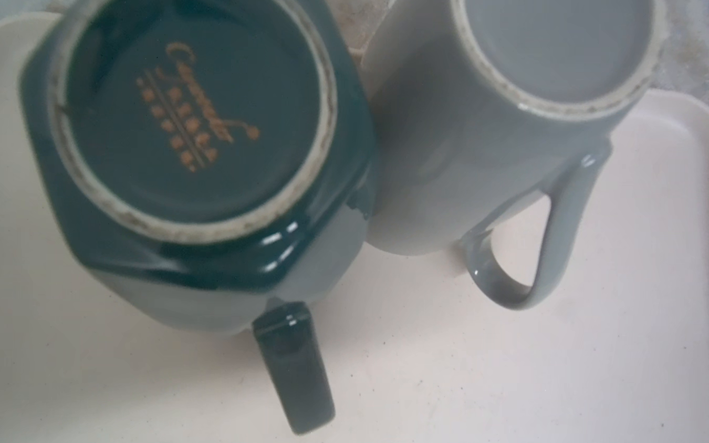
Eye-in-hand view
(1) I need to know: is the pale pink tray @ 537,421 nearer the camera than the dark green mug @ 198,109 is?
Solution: No.
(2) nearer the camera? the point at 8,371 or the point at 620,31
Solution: point at 620,31
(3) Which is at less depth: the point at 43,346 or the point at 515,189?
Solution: point at 515,189
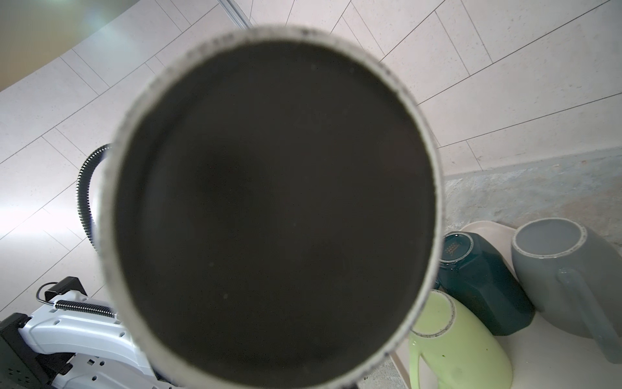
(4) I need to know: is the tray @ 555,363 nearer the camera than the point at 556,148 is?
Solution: Yes.
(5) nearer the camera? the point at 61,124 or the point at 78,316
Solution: point at 78,316
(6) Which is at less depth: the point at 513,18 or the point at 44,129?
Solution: point at 513,18
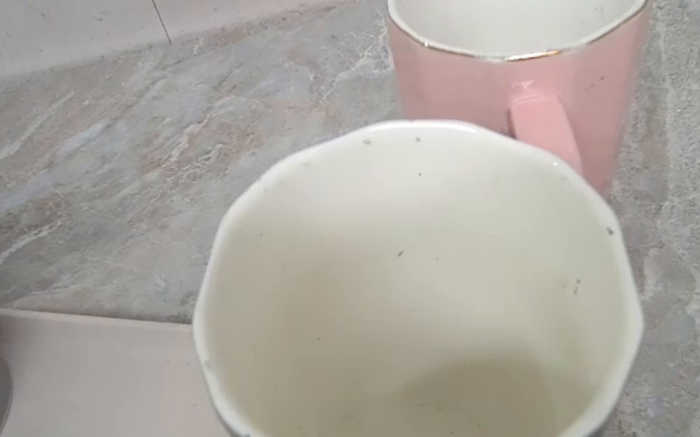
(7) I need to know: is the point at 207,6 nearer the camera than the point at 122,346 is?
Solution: No.
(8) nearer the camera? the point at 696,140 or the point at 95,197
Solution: point at 696,140
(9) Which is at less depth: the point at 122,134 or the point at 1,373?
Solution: point at 1,373
